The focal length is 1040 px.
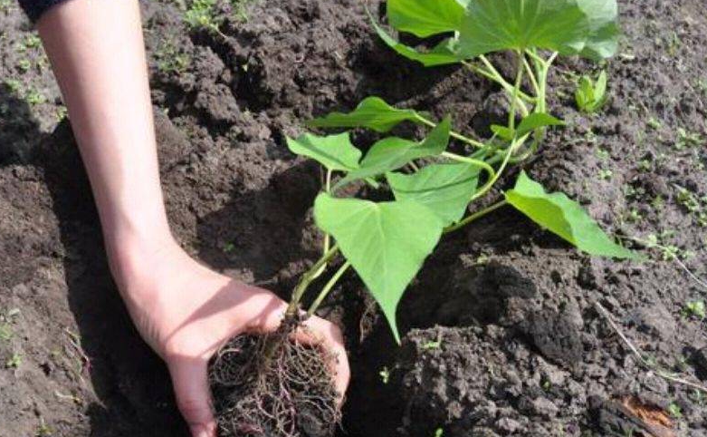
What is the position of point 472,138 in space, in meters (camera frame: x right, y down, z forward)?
(0.22, -0.15, 1.94)

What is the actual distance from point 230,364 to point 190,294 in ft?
0.43

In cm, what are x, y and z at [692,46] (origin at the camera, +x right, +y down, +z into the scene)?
(71, -36, 215)

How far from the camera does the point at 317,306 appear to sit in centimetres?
178

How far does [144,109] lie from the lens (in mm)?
1763

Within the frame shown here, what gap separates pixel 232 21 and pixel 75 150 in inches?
17.8

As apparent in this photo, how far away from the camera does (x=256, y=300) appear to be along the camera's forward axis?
1.70 m

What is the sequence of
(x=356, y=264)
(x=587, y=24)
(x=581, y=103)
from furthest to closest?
(x=581, y=103)
(x=587, y=24)
(x=356, y=264)

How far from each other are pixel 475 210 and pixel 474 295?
0.66ft

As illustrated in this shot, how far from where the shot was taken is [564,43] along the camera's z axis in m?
1.64

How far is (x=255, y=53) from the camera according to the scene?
203 cm

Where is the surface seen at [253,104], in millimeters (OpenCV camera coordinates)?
(-197, -225, 2055)

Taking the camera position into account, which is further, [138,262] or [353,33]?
[353,33]

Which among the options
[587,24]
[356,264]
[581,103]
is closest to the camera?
[356,264]

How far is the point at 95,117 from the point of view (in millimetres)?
1720

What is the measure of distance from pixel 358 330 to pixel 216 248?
0.30 metres

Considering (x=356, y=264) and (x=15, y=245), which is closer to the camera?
(x=356, y=264)

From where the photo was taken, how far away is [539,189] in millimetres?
1641

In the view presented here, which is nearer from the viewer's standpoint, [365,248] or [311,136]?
[365,248]

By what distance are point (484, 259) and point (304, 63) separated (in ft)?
1.94

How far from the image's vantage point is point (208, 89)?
2.01 meters

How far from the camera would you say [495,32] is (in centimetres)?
161

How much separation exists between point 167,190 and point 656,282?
874 mm
